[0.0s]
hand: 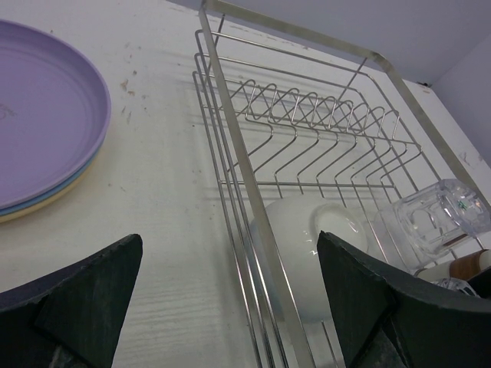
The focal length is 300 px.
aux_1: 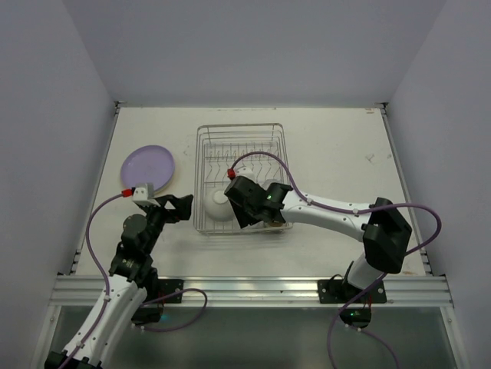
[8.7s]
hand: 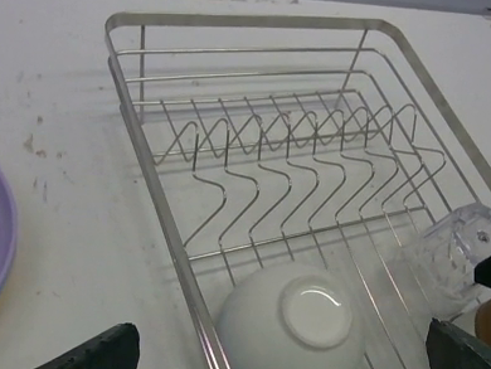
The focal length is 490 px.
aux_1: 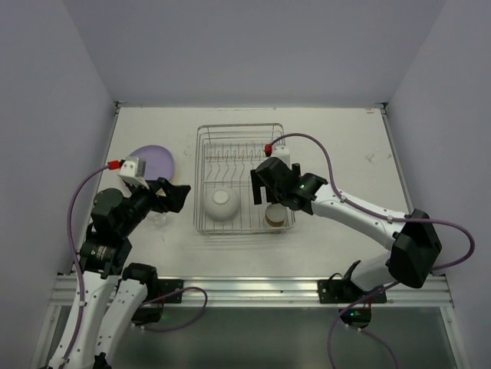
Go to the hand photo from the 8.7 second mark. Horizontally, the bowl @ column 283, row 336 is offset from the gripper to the left.
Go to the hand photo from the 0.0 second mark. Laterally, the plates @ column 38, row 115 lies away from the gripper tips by 17.7 centimetres left.
